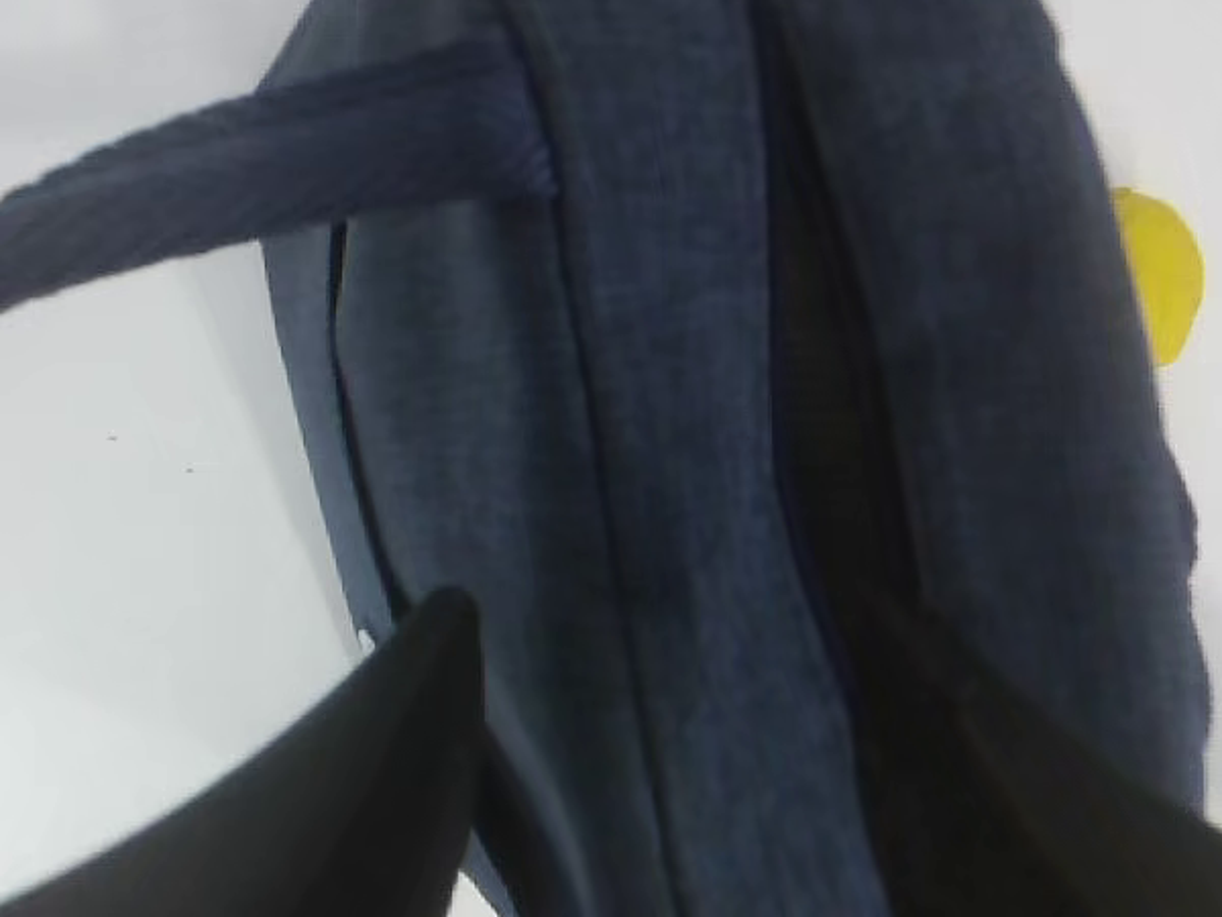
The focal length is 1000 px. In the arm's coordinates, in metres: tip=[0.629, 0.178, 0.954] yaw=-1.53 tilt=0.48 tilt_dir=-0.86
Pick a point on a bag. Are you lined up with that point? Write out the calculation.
Bag: pixel (862, 683)
Where the gripper would land: (418, 469)
Error right in the picture ≈ 0.016 m
Error up in the picture ≈ 0.003 m
Picture right, in the arm's axes = (cos(yaw), sin(yaw)) = (cos(-1.53), sin(-1.53)) = (0.041, -0.999)
Picture up, in the arm's axes = (-sin(yaw), cos(yaw)) = (0.999, 0.041)
Move = error right × picture right + error up × picture up = 0.016 × (0.041, -0.999) + 0.003 × (0.999, 0.041) = (0.004, -0.016) m
Target = tip + move = (0.629, 0.178) + (0.004, -0.016) = (0.633, 0.162) m
Length of the move = √(0.004² + (-0.016)²) = 0.016 m
Lined up (within 0.02 m)? 0.016 < 0.02, so yes
